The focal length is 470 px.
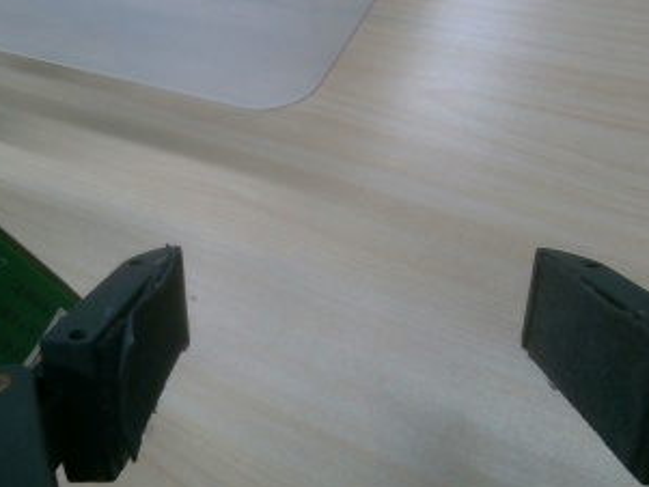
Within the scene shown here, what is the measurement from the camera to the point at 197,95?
0.736ft

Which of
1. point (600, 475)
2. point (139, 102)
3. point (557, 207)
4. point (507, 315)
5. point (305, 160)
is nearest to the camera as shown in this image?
point (600, 475)

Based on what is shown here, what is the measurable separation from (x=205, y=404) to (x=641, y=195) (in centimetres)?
17.2

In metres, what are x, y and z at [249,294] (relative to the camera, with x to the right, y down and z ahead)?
(-0.027, 0.018, 0.164)

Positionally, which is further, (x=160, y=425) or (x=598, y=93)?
(x=598, y=93)

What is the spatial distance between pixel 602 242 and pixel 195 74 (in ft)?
0.642

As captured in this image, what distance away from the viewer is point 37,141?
21.7 cm

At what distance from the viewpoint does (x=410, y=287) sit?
16.2cm

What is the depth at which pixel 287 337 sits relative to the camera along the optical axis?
15.5 cm

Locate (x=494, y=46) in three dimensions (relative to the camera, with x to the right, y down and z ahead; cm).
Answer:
(8.3, -9.6, 22.9)

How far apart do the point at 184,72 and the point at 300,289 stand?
141 mm

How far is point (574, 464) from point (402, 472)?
4.7 centimetres

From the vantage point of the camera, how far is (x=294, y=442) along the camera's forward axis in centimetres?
13.7

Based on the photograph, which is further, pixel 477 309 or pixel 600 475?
pixel 477 309

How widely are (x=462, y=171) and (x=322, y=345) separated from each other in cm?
9.0

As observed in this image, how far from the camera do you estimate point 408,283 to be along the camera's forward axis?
16.3 centimetres

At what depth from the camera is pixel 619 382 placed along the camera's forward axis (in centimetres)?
7.3

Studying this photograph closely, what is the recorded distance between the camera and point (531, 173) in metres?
0.185

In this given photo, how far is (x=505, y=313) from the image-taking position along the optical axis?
15.4cm

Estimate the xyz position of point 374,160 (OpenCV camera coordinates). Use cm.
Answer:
(2.0, -3.4, 19.4)

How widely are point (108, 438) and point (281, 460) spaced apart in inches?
3.11

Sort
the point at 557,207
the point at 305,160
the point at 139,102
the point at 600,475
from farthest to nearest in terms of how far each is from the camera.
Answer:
the point at 139,102 → the point at 305,160 → the point at 557,207 → the point at 600,475
